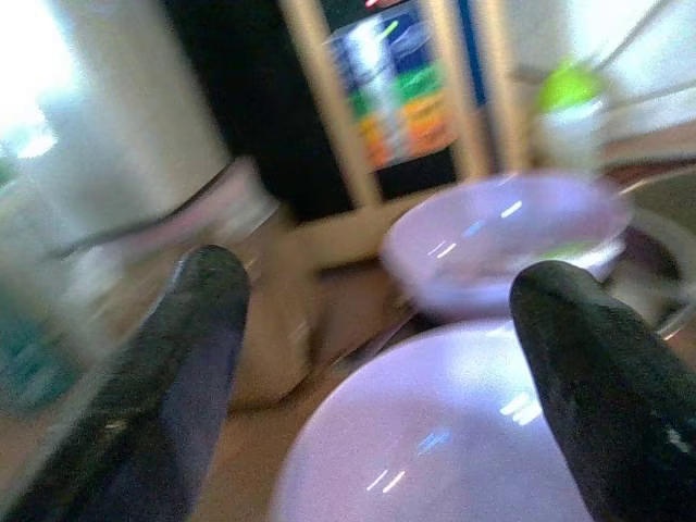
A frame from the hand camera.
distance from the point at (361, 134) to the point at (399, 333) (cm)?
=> It's about 15.5 cm.
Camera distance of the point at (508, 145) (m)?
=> Roughly 0.335 m.
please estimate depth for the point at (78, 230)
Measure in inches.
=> 9.3 in, roughly.
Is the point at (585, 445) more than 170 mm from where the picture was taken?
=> No
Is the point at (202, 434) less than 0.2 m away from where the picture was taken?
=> Yes
